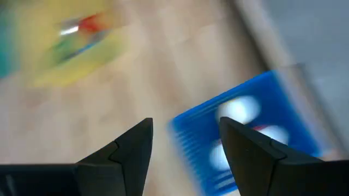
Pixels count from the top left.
* **forward TCP travel left to the blue bin at (283, 103):** 115 millimeters
* **the blue bin at (283, 103) sideways distance from gripper:** Right 132 millimeters
